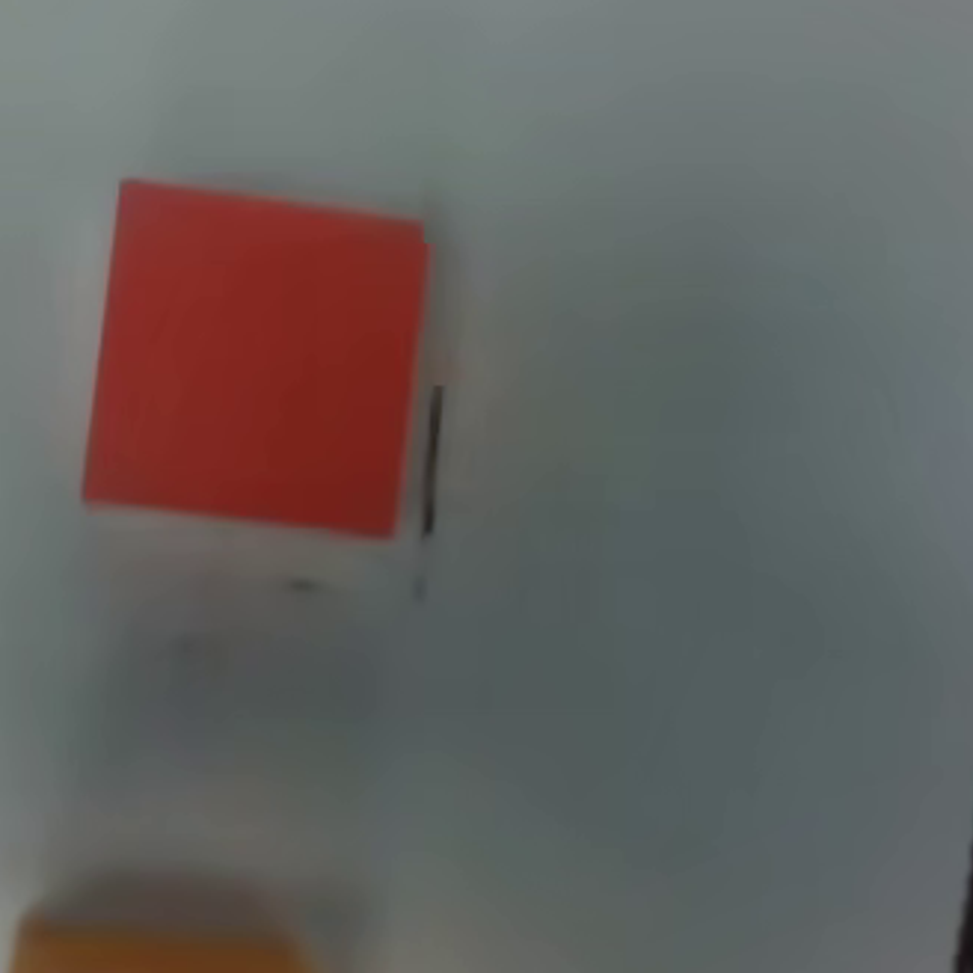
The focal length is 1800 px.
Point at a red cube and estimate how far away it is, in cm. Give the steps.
Location: (256, 318)
Endpoints: (238, 518), (278, 203)
Size in the image = √((278 − 238)² + (518 − 203)²) = 318 px
Physical size ≈ 4.0 cm
Distance = focal length × physical size ÷ size in the image = 1800 × 4.0 ÷ 318 = 22.6 cm
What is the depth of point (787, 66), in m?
0.28
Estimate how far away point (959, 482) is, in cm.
27.3
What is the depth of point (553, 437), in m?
0.27
